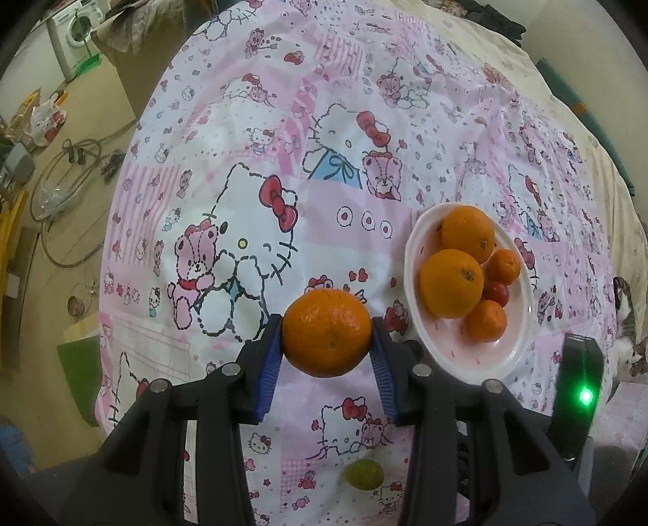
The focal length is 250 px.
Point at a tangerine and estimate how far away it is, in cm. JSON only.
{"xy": [327, 324], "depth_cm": 10.1}
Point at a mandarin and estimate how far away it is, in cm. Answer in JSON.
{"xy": [466, 229], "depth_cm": 21.3}
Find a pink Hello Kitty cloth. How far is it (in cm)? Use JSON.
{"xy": [295, 139], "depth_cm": 22.5}
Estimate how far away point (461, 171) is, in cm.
27.3
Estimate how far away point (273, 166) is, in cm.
20.3
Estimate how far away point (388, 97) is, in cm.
30.8
